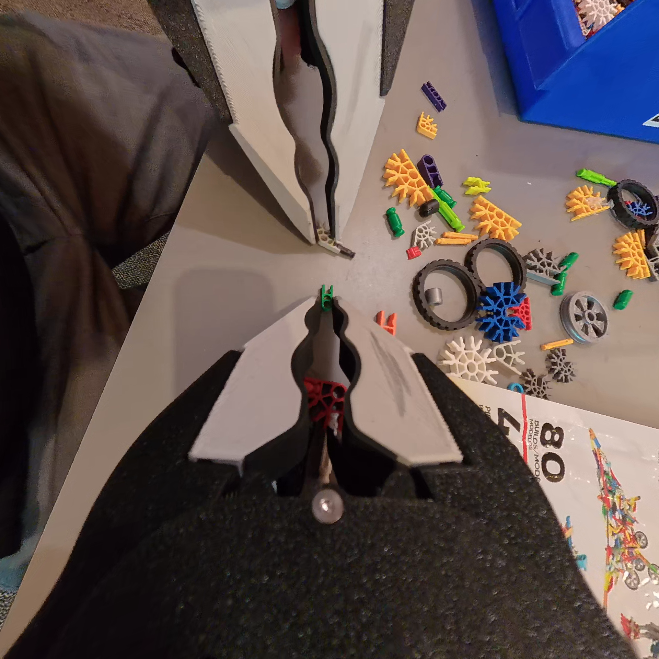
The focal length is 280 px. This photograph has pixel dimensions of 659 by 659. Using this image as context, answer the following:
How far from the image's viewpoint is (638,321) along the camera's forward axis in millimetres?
214

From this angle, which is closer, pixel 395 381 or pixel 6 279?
pixel 395 381

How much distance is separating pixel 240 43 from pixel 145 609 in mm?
150

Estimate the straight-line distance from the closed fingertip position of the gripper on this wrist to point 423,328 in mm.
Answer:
60

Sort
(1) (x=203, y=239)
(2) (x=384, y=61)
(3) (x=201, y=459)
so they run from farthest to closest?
(1) (x=203, y=239) > (2) (x=384, y=61) > (3) (x=201, y=459)

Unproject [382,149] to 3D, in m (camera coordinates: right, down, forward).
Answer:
(0.035, -0.121, 0.186)

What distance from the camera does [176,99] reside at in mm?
283

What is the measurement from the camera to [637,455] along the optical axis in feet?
0.591

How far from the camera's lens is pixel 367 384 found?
83 millimetres

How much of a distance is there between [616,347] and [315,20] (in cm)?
26.9

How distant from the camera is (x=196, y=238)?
14.5cm

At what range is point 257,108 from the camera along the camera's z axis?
0.107 meters

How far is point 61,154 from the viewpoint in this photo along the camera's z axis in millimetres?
233

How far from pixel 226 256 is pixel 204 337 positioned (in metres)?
0.044

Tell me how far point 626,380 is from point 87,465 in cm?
32.7

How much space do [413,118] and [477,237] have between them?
9.7 cm

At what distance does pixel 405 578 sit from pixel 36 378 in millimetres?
270

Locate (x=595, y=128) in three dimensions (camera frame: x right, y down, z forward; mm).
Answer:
(228, -172, 237)

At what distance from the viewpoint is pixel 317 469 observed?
138 mm

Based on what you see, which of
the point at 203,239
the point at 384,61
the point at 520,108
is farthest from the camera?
the point at 520,108

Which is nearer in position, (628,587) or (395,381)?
(395,381)

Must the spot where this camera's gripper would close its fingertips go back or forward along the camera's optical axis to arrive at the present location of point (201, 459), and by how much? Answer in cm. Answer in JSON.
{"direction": "back", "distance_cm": 8.9}

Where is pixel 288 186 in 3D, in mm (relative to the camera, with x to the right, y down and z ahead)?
(-19, -66, 127)

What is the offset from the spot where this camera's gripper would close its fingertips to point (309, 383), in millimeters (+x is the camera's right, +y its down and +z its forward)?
(-11, 43, -11)

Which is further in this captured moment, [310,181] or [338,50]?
[310,181]

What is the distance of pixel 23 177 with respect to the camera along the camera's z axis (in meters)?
0.215

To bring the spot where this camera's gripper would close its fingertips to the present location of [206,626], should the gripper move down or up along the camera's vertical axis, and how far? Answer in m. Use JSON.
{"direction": "down", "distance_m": 0.056}
